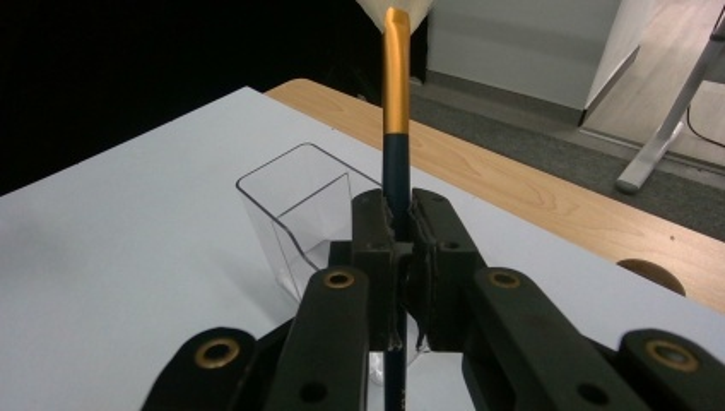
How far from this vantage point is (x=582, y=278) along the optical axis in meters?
0.281

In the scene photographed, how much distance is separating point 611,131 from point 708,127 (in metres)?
0.360

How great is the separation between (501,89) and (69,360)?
1774 mm

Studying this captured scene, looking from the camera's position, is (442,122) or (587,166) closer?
(587,166)

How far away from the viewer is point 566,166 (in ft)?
4.528

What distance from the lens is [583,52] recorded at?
1.389 m

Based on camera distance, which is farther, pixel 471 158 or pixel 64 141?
pixel 64 141

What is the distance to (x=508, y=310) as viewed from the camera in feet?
0.202

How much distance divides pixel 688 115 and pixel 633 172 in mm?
559

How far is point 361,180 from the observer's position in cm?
23.4

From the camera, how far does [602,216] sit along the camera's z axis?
0.350 meters

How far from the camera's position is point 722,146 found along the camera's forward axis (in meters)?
1.396

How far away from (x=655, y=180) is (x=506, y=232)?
4.341ft

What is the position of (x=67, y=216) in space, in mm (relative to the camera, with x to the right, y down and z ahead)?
(-305, 12, 383)

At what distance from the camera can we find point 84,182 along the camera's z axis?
16.66 inches

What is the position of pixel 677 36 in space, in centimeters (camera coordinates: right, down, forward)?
(181.7, -96.6, 212.4)

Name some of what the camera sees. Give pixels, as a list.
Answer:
- clear box (294, 209)

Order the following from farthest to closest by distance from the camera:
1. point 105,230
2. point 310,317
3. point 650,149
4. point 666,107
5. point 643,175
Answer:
point 666,107 → point 650,149 → point 643,175 → point 105,230 → point 310,317
